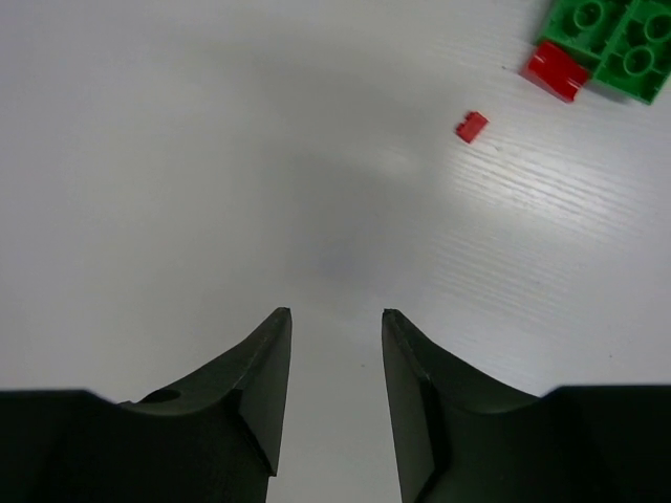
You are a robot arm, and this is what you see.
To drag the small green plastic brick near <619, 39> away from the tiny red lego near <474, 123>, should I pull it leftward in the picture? No
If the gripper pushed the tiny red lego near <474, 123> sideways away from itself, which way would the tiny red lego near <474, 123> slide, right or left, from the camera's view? Right
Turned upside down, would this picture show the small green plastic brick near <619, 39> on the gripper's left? Yes
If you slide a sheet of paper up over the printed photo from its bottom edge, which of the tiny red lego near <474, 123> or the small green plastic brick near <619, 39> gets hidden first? The tiny red lego
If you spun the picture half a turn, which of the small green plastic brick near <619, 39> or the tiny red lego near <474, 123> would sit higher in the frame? The tiny red lego
